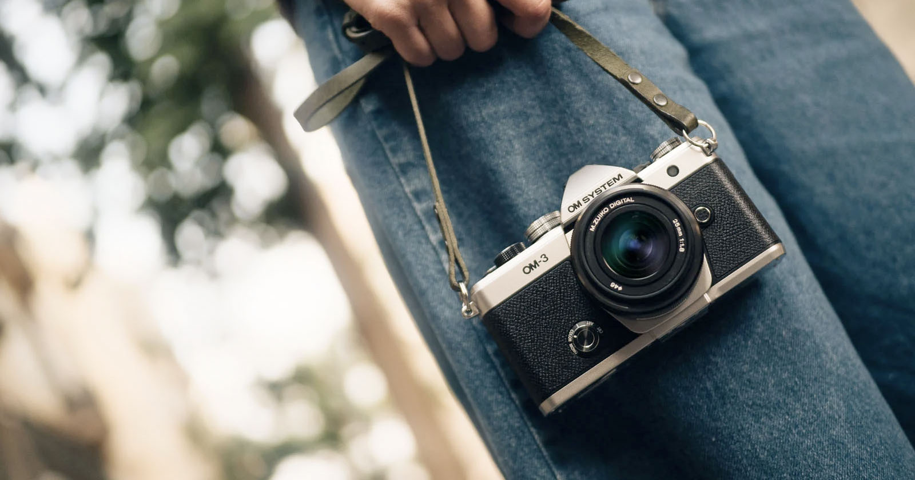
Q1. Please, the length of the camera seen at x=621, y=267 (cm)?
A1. I make the camera seen at x=621, y=267 about 13.0 cm.

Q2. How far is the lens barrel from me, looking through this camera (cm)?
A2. 30.8 cm.

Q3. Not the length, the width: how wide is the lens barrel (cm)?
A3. My estimate is 5.8 cm.

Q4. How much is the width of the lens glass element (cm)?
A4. About 3.0 cm.

